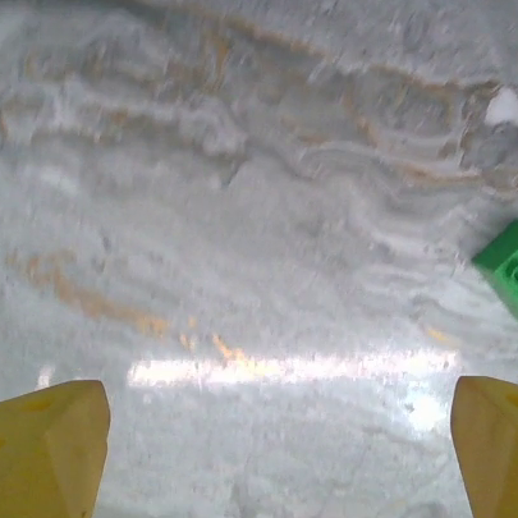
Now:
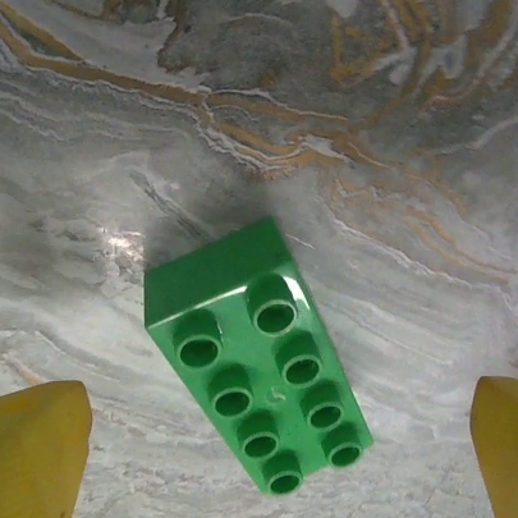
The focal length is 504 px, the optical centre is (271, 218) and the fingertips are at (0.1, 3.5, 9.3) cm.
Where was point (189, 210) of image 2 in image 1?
[484, 225]
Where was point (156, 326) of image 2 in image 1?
[497, 271]
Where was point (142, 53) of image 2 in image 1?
[454, 166]
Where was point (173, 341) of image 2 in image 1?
[506, 275]
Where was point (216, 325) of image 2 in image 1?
out of view
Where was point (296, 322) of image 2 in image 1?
out of view
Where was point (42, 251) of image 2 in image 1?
[429, 261]
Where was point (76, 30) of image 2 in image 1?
[430, 165]
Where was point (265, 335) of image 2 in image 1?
out of view
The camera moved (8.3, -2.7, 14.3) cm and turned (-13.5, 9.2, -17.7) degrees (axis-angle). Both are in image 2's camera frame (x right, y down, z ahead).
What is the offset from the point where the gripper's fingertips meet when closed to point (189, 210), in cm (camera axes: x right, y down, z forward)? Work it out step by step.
In image 1: (484, 225)
Lens distortion: small
Without the rotation = (484, 225) rotated by (13.5, -9.2, 17.7) degrees = (403, 159)
Disparity in x = 403 - 189 = 214 px
Pixels from centre = 403 - 271 = 132 px
Depth = (focal length · move right - pixels from centre · move ahead) / disparity = (504 · 8.3 - 132 · 14.3) / 214 = (4183.2 - 1887.6) / 214 = 2295.6 / 214 = 10.7 cm
Right of the camera = (x - centre x) · depth / focal length = (189 - 271) · 10.7 / 504 = -1.7 cm
Down from the camera = (y - centre y) · depth / focal length = (210 - 218) · 10.7 / 504 = -0.2 cm
From the fingertips = (right, down, depth) - fingertips = (-1.7, -0.2, 10.7) - (0.1, 3.5, 9.3) = (-1.8, -3.7, 1.4) cm
Between the fingers? no
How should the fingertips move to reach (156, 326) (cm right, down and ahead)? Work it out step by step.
In image 1: (497, 271)
Lens distortion: small
Without the rotation = (497, 271) rotated by (13.5, -9.2, 17.7) degrees = (398, 204)
Disparity in x = 398 - 156 = 242 px
Pixels from centre = 398 - 271 = 127 px
Depth = (focal length · move right - pixels from centre · move ahead) / disparity = (504 · 8.3 - 127 · 14.3) / 242 = (4183.2 - 1816.1) / 242 = 2367.1 / 242 = 9.8 cm
Right of the camera = (x - centre x) · depth / focal length = (156 - 271) · 9.8 / 504 = -2.2 cm
Down from the camera = (y - centre y) · depth / focal length = (326 - 218) · 9.8 / 504 = 2.1 cm
From the fingertips = (right, down, depth) - fingertips = (-2.2, 2.1, 9.8) - (0.1, 3.5, 9.3) = (-2.3, -1.4, 0.5) cm
Between the fingers? maybe
